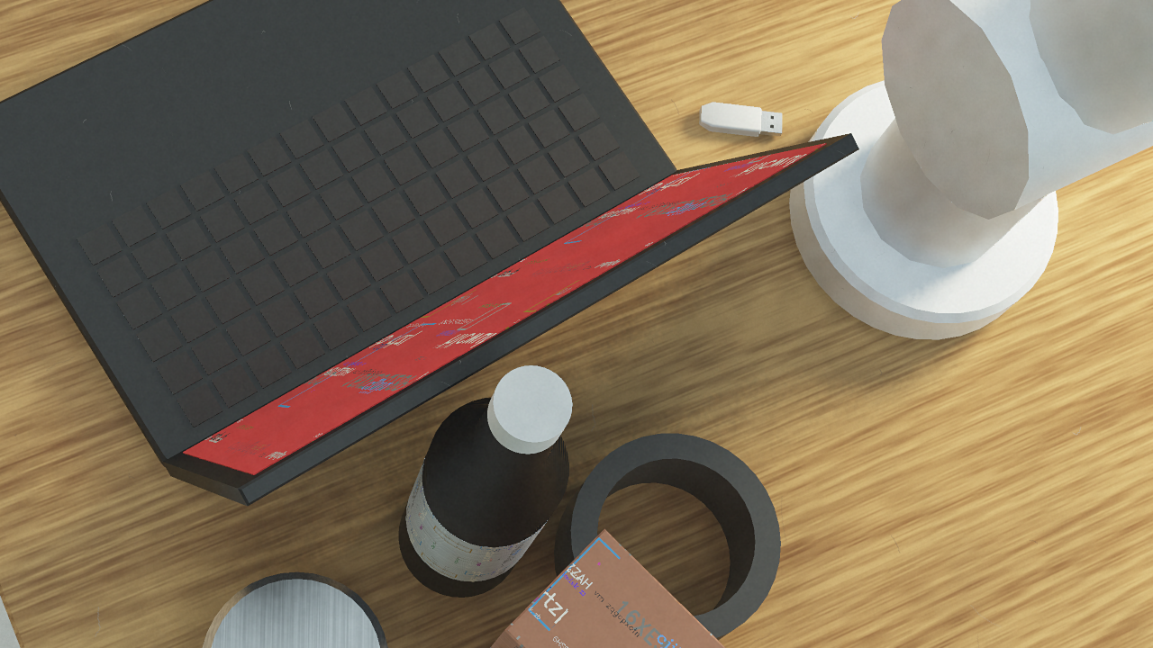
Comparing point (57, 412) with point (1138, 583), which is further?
point (1138, 583)

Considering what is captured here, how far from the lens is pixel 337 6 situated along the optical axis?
39.66 inches

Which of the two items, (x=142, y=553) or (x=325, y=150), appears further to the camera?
(x=325, y=150)

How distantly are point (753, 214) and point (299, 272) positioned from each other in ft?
0.795

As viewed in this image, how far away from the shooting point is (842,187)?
99.9 cm

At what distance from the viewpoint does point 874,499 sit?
0.985 metres

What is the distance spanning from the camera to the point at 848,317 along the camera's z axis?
101.5 cm

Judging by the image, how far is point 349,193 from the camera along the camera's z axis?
0.974 meters

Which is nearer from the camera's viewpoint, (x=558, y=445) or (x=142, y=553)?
(x=558, y=445)

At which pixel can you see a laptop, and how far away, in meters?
(343, 212), 0.970 meters

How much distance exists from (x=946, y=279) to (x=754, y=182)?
7.70 inches

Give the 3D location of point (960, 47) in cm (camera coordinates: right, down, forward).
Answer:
(16.2, -11.7, 81.9)

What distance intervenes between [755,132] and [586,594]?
0.373 m

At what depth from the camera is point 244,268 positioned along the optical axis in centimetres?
95.2

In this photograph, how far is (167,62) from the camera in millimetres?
981

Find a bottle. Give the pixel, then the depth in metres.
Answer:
(488, 484), 0.776 metres

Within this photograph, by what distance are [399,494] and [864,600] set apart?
0.237 m

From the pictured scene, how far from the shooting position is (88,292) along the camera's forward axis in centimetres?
93.5

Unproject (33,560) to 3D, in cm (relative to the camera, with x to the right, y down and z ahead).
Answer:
(-25.3, 11.0, 90.3)
